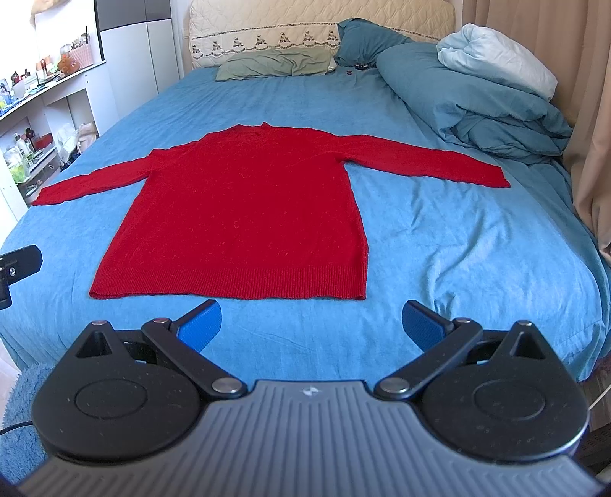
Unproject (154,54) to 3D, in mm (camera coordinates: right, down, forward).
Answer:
(-997, -1206, 1285)

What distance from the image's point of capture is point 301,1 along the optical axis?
1.340 meters

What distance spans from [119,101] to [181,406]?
158.9cm

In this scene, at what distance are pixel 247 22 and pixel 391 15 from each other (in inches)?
37.42

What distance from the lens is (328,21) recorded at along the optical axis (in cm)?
141.5

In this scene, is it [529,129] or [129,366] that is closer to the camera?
[129,366]

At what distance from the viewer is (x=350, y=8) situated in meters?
1.357

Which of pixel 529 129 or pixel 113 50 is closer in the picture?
pixel 529 129

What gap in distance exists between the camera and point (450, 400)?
0.051m

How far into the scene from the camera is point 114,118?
104.1 centimetres

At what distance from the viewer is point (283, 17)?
4.596 ft

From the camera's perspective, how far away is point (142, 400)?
1.87 inches

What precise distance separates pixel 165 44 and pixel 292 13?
87.8cm

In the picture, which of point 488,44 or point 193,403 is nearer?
point 193,403

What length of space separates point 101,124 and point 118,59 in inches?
15.81

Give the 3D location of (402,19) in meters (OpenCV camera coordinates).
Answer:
(0.595, -1.494, 1.366)

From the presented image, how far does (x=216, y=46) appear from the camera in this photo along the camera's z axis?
1489mm

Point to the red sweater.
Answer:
[244,214]
